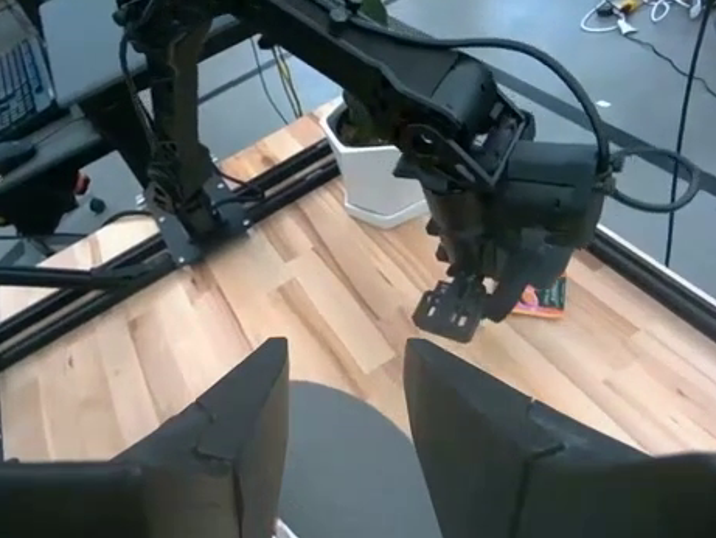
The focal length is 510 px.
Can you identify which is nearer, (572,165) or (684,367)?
(572,165)

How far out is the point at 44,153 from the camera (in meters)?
0.88

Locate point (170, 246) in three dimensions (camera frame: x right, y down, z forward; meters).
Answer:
(-0.275, -0.033, 0.710)

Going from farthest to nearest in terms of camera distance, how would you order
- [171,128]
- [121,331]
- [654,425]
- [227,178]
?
[227,178] > [121,331] > [171,128] > [654,425]

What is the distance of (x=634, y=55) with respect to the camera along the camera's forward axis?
2167 mm

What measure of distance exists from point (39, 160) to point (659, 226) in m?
1.65

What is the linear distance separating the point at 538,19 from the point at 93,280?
2.51 meters

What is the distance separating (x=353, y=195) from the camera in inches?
26.18

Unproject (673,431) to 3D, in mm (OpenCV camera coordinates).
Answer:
(277, 144, 474)

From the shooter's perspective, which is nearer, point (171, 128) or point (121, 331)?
point (171, 128)

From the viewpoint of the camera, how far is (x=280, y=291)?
655mm

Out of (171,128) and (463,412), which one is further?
(171,128)

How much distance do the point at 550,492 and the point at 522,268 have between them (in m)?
0.39

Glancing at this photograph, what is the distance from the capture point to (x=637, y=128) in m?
1.90

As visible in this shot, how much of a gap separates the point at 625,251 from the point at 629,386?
6.10 inches

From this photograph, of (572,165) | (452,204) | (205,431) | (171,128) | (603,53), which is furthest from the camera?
(603,53)

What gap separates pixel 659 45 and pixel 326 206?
81.60 inches

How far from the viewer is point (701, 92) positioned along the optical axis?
76.69 inches

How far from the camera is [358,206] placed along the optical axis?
68.3 centimetres

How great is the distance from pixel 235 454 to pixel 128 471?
0.084 ft

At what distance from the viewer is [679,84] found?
2.00 m

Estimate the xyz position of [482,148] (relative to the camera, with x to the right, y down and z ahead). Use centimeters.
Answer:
(8.7, -8.6, 37.1)

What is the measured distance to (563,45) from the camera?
2.32 metres
